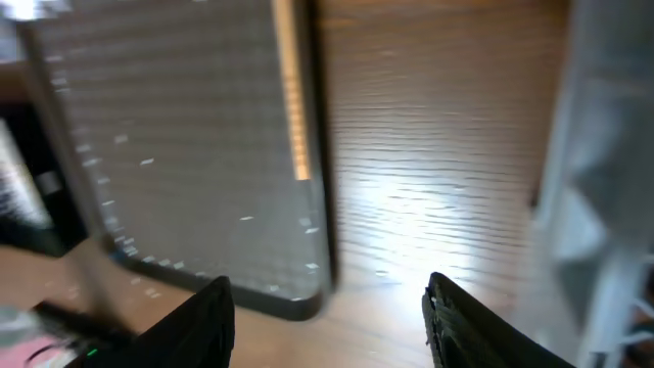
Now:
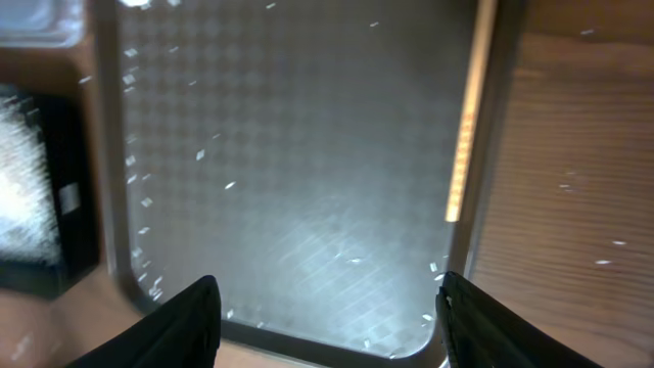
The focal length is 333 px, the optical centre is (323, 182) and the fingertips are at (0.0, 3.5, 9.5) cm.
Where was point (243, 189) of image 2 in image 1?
[158, 163]
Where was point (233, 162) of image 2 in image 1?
[145, 141]
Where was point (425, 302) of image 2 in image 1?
[304, 252]
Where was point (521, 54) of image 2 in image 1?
[329, 4]
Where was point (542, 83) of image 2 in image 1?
[355, 32]
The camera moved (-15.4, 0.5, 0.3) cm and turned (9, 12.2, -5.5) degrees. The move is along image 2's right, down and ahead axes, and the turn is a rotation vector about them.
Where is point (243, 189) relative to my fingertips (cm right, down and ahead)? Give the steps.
In image 1: (158, 163)
Lens distortion: small
With the camera's turn undone = (158, 163) rotated by (-9, -12.2, 5.5) degrees = (58, 195)
Shift in x = 58 − 243 = -185 px
Pixels from centre = 58 − 323 = -265 px
Depth = (focal length × move right − pixels from centre × move ahead) / shift = (333 × (-15.4) − (-265) × 0.3) / (-185) = (-5128.2 − (-79.5)) / (-185) = -5048.7 / (-185) = 27.3 cm
Right of the camera = (x − centre x) × depth / focal length = (243 − 323) × 27.3 / 333 = -6.6 cm
Down from the camera = (y − centre y) × depth / focal length = (189 − 182) × 27.3 / 333 = 0.6 cm
Offset = (right, down, depth) − fingertips = (-6.6, 0.6, 27.3) − (0.0, 3.5, 9.5) = (-6.6, -2.9, 17.8) cm
If I closed now, would that point be between the fingertips? no
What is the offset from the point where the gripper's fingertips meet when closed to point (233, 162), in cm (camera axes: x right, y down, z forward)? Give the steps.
In image 1: (145, 141)
Lens distortion: small
With the camera's turn undone = (145, 141) rotated by (-9, -12.2, 5.5) degrees = (47, 168)
Shift in x = 47 − 233 = -186 px
Pixels from centre = 47 − 323 = -276 px
Depth = (focal length × move right − pixels from centre × move ahead) / shift = (333 × (-15.4) − (-276) × 0.3) / (-186) = (-5128.2 − (-82.8)) / (-186) = -5045.4 / (-186) = 27.1 cm
Right of the camera = (x − centre x) × depth / focal length = (233 − 323) × 27.1 / 333 = -7.3 cm
Down from the camera = (y − centre y) × depth / focal length = (162 − 182) × 27.1 / 333 = -1.6 cm
Offset = (right, down, depth) − fingertips = (-7.3, -1.6, 27.1) − (0.0, 3.5, 9.5) = (-7.3, -5.1, 17.6) cm
If I closed now, would that point be between the fingertips? no
